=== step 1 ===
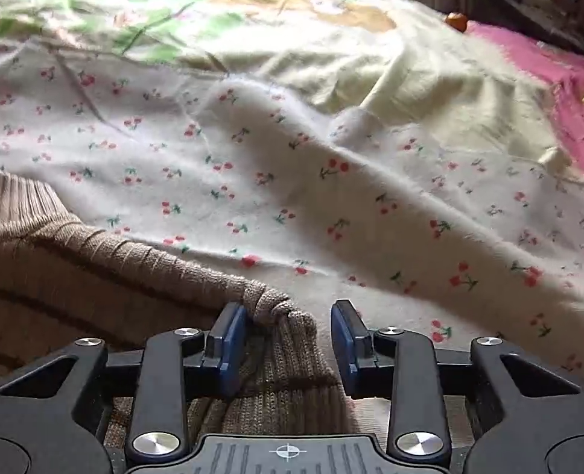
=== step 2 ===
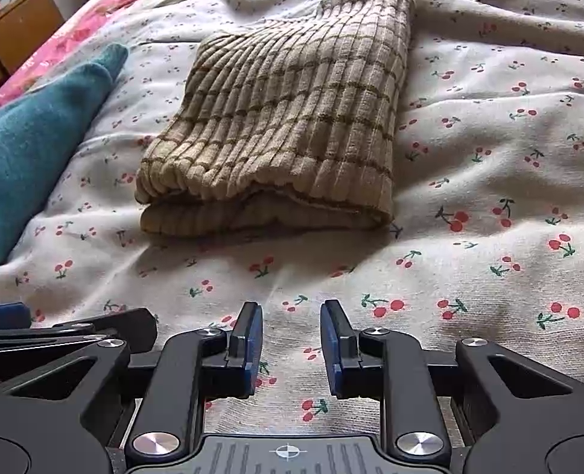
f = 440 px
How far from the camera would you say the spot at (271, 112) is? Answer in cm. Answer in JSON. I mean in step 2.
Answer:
{"result_cm": 29.2}
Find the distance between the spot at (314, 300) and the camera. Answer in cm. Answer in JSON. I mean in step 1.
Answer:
{"result_cm": 21.9}
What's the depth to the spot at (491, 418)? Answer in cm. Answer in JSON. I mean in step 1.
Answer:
{"result_cm": 6.9}
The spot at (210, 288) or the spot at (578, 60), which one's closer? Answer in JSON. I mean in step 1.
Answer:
{"result": "spot at (210, 288)"}
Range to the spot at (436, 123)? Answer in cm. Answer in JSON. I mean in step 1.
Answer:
{"result_cm": 38.4}
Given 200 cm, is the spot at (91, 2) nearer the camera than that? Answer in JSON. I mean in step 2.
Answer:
{"result": true}
